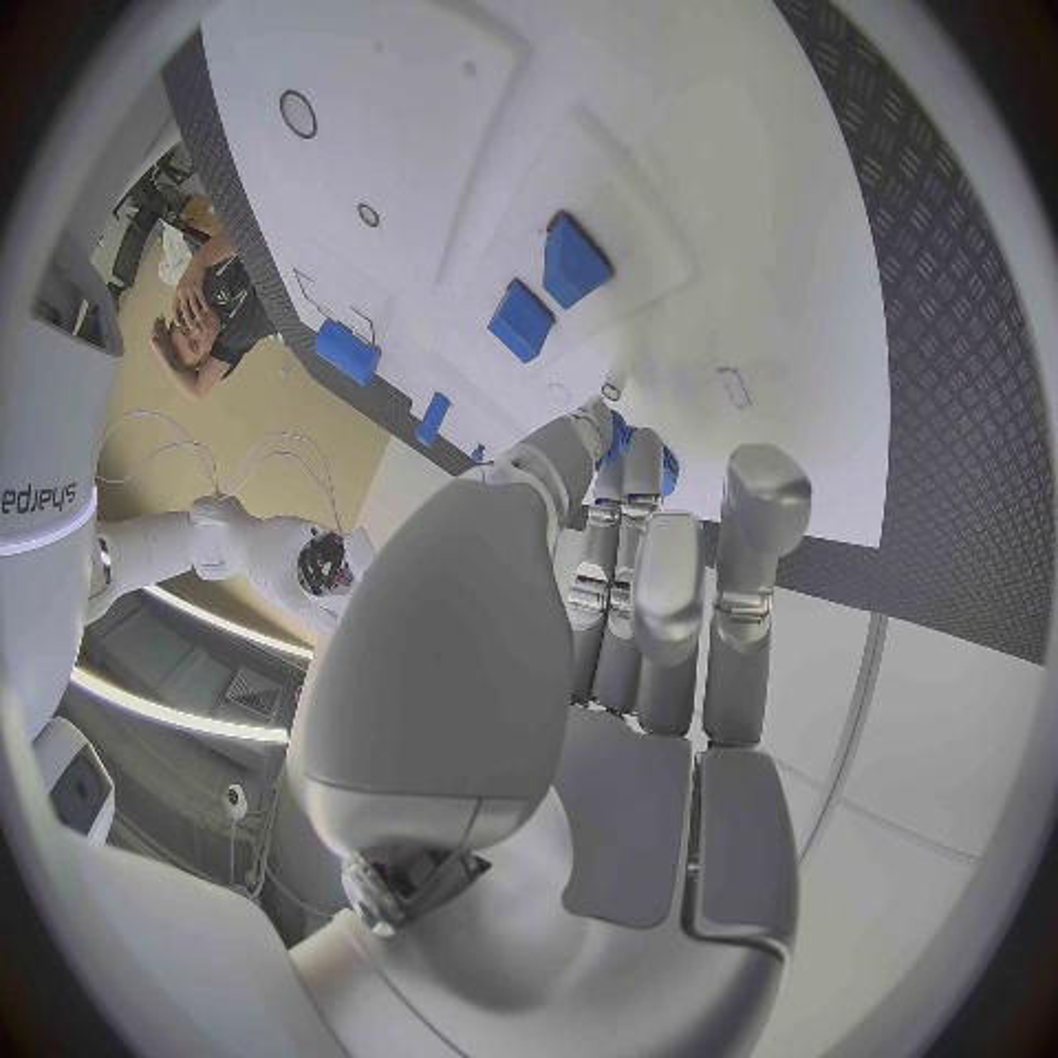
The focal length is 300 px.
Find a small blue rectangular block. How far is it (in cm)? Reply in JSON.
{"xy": [523, 320], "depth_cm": 10.8}
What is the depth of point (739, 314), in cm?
7.6
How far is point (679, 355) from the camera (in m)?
0.106
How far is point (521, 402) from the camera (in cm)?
20.8
